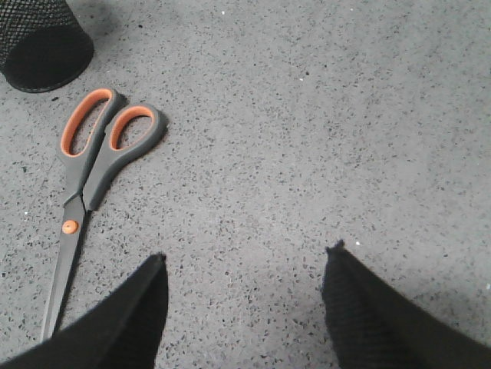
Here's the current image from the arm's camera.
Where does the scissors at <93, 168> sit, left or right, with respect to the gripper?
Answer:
Left.
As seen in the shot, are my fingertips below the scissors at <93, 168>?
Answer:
Yes.
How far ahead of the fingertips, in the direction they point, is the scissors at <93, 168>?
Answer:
About 6.5 inches.
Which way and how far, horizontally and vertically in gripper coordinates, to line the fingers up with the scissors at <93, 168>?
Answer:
Left: 4.4 inches and down: 0.8 inches.
